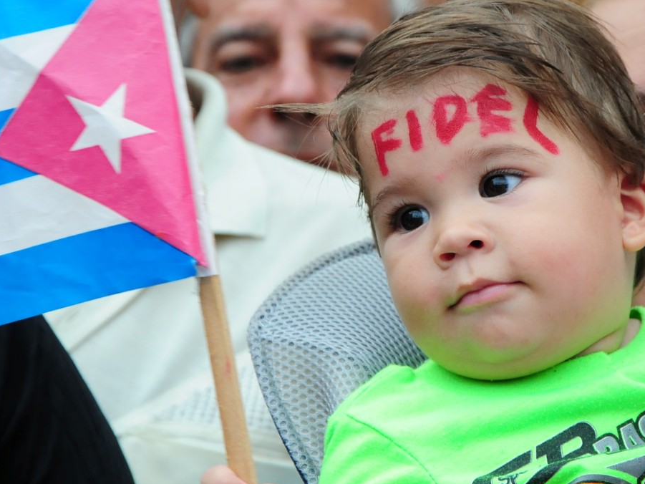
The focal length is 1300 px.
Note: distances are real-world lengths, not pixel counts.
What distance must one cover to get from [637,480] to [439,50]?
74 centimetres

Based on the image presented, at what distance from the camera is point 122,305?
305 cm

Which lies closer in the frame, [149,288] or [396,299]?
[396,299]

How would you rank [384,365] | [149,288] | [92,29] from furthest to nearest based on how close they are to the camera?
[149,288] → [384,365] → [92,29]

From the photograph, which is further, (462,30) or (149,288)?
(149,288)

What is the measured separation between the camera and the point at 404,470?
1.94 meters

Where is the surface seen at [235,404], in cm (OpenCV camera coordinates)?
(-12, 22, 176)

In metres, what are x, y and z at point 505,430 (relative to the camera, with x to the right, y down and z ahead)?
(0.28, 0.28, 1.96)

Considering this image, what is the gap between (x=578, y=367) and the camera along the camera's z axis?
2.03 meters

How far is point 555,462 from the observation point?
1912 millimetres

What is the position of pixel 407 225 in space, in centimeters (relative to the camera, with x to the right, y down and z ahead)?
(14, -3, 209)

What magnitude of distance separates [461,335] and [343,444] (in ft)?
0.82

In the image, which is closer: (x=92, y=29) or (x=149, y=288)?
(x=92, y=29)

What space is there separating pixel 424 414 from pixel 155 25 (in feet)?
2.34

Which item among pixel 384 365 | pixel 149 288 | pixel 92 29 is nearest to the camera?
pixel 92 29

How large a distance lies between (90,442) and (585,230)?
85 centimetres

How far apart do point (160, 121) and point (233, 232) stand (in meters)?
1.36

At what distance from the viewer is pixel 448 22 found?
215 cm

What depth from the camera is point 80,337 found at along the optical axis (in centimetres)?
302

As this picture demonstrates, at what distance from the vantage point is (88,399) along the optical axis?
2129 millimetres

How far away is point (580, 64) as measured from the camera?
2143 millimetres

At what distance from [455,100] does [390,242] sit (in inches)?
9.8

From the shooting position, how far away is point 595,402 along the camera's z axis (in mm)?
1971
